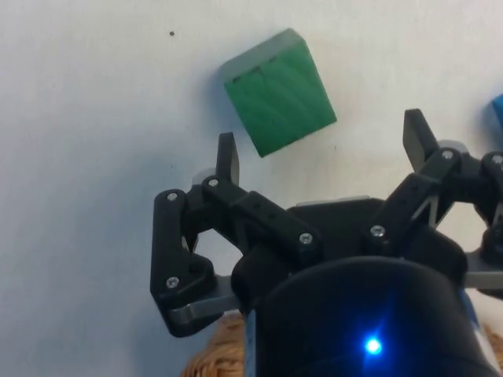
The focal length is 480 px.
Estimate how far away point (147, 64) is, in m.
0.30
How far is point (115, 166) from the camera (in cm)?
32.5
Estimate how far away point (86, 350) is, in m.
0.39
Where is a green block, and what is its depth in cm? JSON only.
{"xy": [275, 89], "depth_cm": 26.1}
